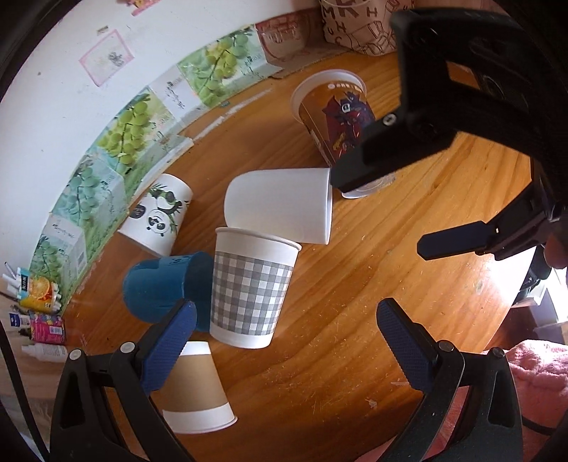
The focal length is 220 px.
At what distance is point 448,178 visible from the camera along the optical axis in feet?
0.625

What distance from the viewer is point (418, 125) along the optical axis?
1.76 inches

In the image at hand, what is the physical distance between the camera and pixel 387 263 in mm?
182

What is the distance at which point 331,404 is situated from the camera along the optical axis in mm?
151

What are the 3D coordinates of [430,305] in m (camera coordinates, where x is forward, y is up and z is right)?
(0.160, -0.062, 0.132)

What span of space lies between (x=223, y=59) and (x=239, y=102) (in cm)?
10.0

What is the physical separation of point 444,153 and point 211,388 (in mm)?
350

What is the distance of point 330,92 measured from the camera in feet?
0.538

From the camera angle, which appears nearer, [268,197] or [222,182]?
[268,197]

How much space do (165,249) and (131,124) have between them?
0.255m

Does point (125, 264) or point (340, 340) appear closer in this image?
point (340, 340)

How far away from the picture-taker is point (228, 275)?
0.145m

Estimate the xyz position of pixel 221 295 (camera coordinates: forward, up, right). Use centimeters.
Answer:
(14.6, -4.1, -4.4)

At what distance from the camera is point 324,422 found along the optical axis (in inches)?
5.71

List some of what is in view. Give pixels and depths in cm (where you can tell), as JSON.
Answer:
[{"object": "grey checked cup", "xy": [250, 295], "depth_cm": 14.3}, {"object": "patterned basket", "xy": [359, 28]}, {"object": "wooden table", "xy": [355, 320], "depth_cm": 17.3}, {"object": "blue cup", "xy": [163, 284], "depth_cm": 15.8}, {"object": "brown-banded cup", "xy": [197, 395], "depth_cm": 13.4}, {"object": "panda cup", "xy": [158, 220], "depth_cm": 19.5}]

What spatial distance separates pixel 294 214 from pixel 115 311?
293 millimetres

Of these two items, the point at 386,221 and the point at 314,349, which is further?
the point at 386,221

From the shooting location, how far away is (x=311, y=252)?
0.662ft
